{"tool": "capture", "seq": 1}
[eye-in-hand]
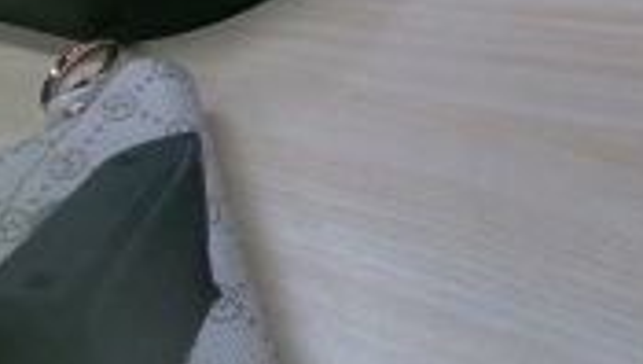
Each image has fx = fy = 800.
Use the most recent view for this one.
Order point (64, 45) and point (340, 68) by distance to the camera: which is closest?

point (340, 68)

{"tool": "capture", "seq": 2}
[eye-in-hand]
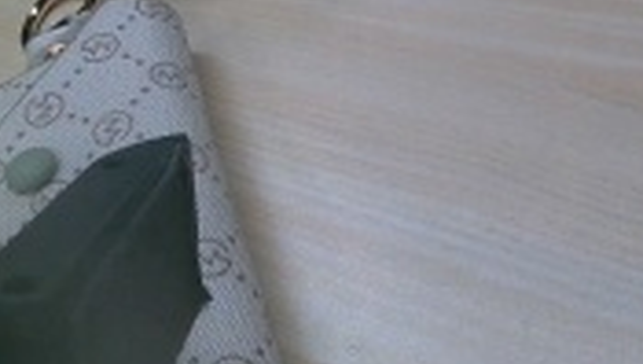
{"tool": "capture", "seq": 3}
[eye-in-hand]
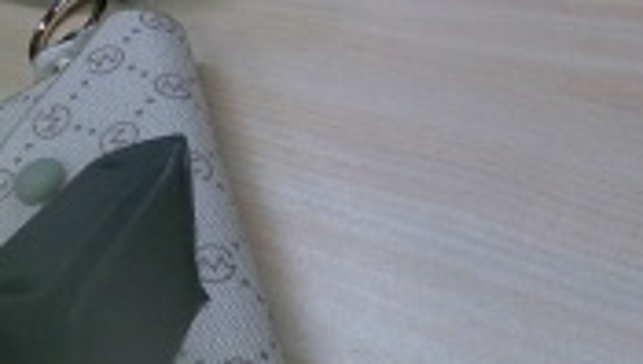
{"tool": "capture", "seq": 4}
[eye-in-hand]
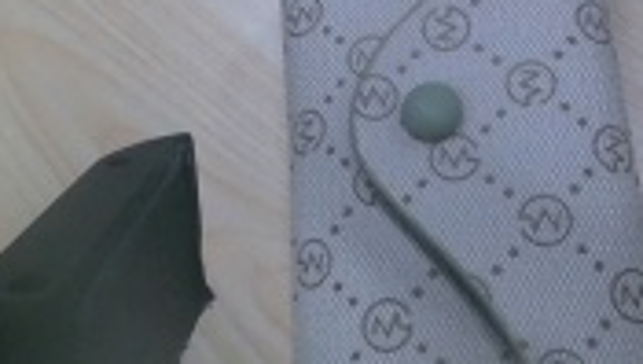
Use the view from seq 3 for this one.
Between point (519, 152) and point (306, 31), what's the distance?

69 mm

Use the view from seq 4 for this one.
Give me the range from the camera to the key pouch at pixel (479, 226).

127 mm

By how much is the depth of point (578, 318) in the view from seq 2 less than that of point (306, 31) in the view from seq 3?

61 mm

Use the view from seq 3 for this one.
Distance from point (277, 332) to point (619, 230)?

73 mm

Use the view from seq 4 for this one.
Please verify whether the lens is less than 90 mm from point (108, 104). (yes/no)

no

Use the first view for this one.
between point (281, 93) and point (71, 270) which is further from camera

point (281, 93)

